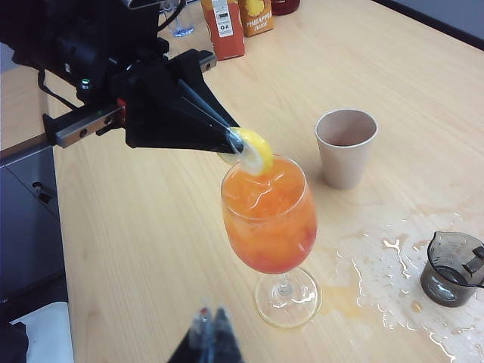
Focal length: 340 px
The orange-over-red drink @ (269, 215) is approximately 0.068 m in width.
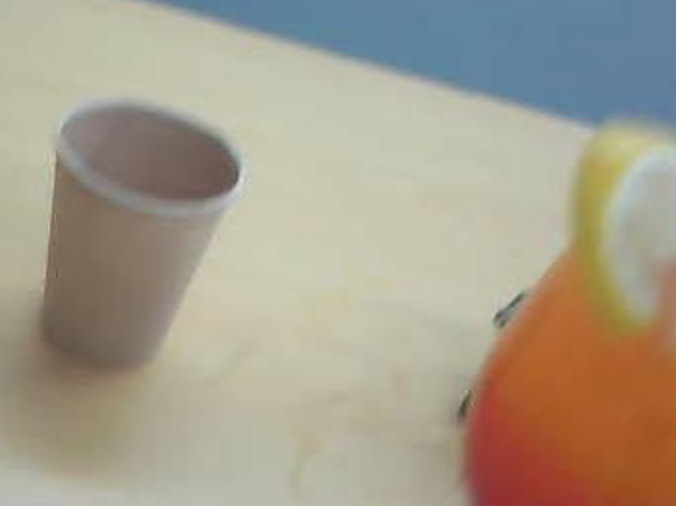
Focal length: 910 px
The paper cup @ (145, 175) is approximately 0.059 m in width.
